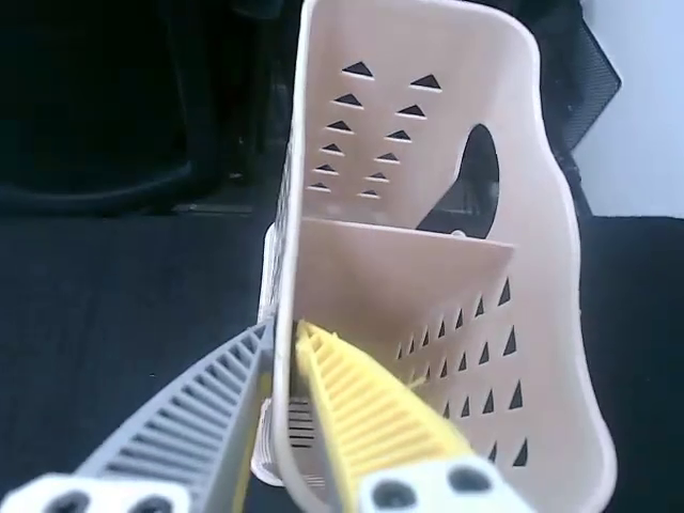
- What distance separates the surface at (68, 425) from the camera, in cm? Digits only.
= 24.9
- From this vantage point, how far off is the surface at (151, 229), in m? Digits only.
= 0.316
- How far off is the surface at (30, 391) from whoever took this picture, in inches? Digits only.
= 10.2
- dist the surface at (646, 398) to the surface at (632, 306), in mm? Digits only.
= 63
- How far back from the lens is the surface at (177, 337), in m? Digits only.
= 0.276
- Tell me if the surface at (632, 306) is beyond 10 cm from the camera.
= yep
